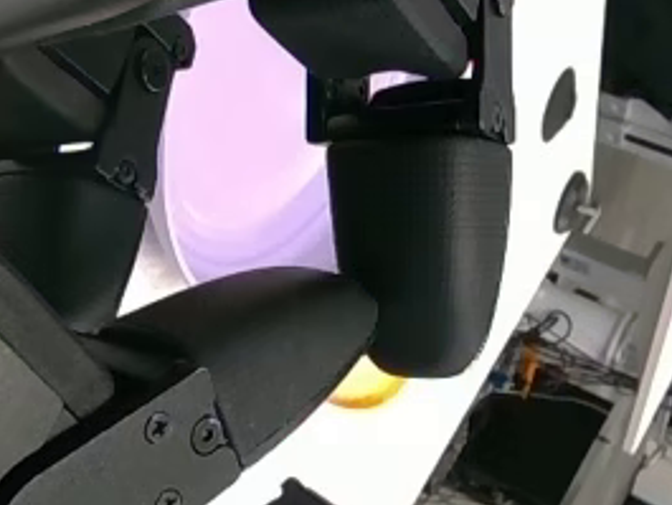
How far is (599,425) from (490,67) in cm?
289.5

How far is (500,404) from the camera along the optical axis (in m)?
2.937

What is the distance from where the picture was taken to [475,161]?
0.139 meters

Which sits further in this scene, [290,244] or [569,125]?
[569,125]

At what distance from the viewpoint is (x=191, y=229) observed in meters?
0.354

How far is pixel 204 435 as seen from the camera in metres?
0.104

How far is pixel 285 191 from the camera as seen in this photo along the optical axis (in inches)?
16.00

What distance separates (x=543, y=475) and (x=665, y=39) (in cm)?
199.0

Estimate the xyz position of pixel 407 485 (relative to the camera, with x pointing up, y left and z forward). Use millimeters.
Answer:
(-172, -53, 750)

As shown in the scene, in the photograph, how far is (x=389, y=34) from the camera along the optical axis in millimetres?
124

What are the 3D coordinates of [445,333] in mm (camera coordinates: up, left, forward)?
(-11, -15, 140)

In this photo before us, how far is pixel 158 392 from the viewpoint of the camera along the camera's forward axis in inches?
3.89

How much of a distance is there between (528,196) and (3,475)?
0.697 m

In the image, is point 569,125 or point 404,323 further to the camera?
point 569,125

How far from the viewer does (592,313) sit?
2.642 metres

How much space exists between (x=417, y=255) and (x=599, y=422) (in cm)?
289.5
